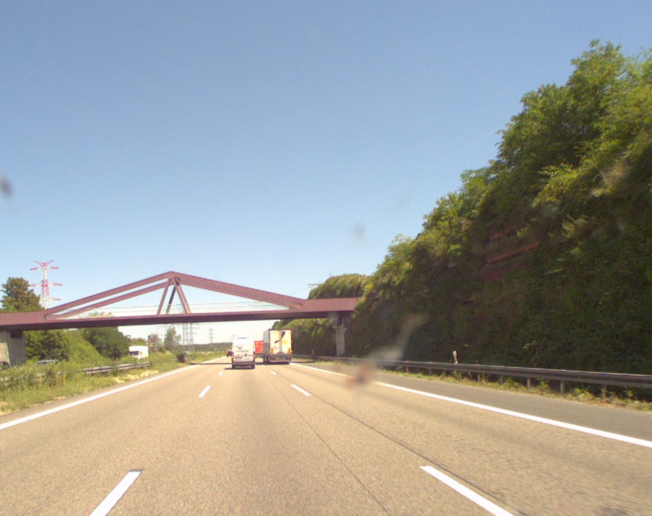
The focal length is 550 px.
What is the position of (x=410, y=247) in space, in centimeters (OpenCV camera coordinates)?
(593, -56, 4377)

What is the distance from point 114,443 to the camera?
8.39m

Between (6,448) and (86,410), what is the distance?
5901mm

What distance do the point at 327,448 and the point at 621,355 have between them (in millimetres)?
14385

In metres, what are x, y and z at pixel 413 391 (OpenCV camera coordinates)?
(2.93, 4.66, 19.57)

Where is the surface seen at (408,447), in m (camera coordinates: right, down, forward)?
(1.23, 2.88, 8.42)

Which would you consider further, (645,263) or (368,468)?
(645,263)

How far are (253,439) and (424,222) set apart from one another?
116ft

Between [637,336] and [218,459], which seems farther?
[637,336]

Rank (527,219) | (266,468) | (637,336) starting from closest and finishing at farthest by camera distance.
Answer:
(266,468) < (637,336) < (527,219)

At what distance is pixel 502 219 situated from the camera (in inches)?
1213

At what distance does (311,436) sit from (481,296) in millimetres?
23965

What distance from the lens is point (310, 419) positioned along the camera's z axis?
11.9m

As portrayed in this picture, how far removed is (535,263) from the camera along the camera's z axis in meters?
27.1

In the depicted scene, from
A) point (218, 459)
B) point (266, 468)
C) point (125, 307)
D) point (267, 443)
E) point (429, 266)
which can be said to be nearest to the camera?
point (266, 468)

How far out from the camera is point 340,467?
22.8 feet

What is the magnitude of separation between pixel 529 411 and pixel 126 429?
9.15 meters

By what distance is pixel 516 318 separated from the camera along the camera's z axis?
2767 centimetres

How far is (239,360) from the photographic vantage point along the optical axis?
1746 inches

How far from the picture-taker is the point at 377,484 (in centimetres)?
610

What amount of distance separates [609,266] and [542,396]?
6130 millimetres

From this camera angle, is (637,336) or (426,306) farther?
(426,306)

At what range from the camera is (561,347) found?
22.7m
